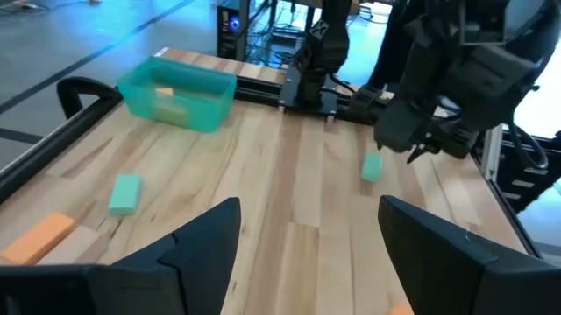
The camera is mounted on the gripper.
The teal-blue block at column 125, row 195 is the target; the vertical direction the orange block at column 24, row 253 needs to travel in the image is up.
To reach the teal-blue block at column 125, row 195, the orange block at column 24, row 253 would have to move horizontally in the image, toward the right.
